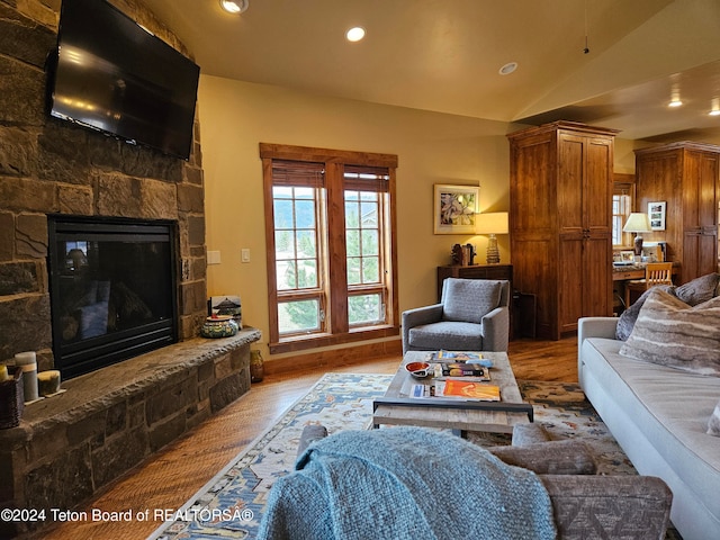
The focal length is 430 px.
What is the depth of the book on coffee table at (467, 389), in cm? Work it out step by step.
Endpoints: (434, 388), (500, 393)
Physical span ≈ 33.4 cm
Span in pixels = sqrt((500 - 434)^2 + (393 - 388)^2) = 66 px
Depth = focal length * physical span / span in pixels = 430 * 33.4 / 66 = 217.6 cm
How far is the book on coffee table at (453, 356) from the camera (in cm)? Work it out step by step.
Endpoints: (429, 356), (483, 356)
Physical span ≈ 35.7 cm
Span in pixels = 483 - 429 = 54 px
Depth = focal length * physical span / span in pixels = 430 * 35.7 / 54 = 284.3 cm
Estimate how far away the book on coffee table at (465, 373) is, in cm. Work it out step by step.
Endpoints: (435, 370), (489, 373)
Physical span ≈ 30.5 cm
Span in pixels = sqrt((489 - 435)^2 + (373 - 370)^2) = 54 px
Depth = focal length * physical span / span in pixels = 430 * 30.5 / 54 = 242.9 cm
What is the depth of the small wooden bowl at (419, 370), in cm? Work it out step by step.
Endpoints: (405, 368), (429, 368)
Physical span ≈ 13.9 cm
Span in pixels = 429 - 405 = 24 px
Depth = focal length * physical span / span in pixels = 430 * 13.9 / 24 = 249.0 cm
